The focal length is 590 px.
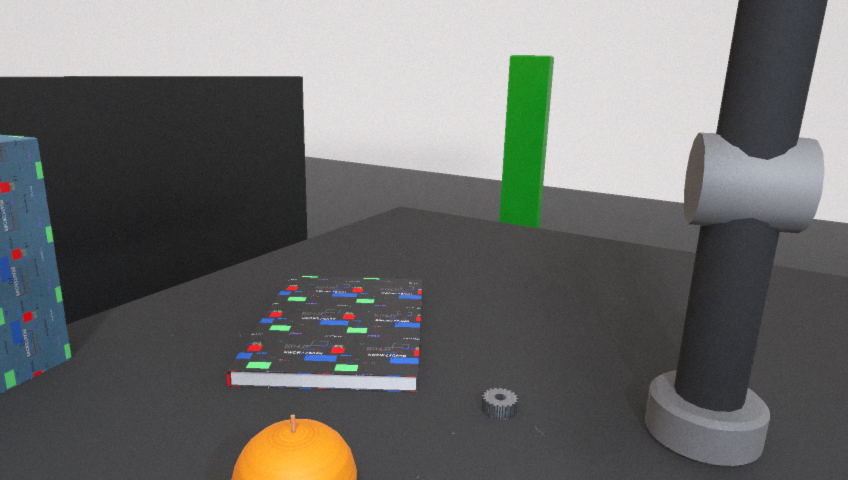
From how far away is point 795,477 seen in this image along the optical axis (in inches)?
15.70

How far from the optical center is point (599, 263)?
0.830 meters

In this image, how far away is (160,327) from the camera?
594 millimetres

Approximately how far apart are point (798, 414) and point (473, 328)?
28.8cm

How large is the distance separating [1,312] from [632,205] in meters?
4.158

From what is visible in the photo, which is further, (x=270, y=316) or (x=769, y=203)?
(x=270, y=316)

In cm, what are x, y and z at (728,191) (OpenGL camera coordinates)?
(18.7, 3.0, -36.4)

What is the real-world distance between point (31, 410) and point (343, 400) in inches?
9.23

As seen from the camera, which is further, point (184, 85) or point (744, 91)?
point (184, 85)

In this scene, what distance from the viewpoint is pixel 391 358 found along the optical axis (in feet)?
1.683

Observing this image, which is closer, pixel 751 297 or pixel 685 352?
pixel 751 297

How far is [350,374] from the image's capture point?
0.485m

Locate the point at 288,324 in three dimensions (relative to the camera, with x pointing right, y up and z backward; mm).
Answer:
(-131, -82, -573)

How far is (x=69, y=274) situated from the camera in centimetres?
83.6

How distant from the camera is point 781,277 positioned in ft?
2.604

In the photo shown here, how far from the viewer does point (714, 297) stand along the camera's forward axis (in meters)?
0.394

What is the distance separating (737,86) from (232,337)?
474 mm
